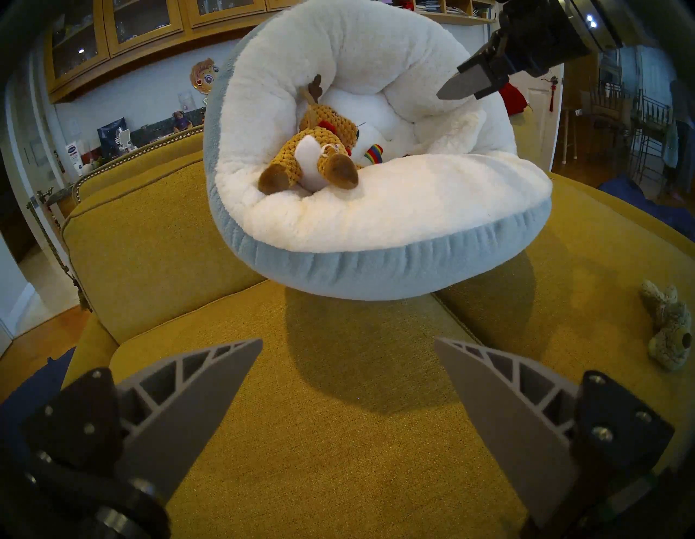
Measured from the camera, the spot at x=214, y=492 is 21 cm away.
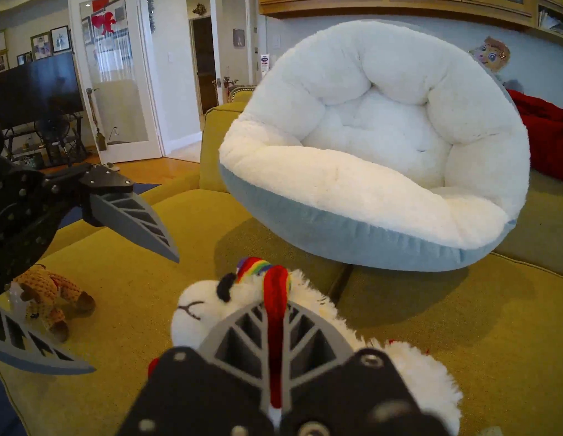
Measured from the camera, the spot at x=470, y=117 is 40 cm away.
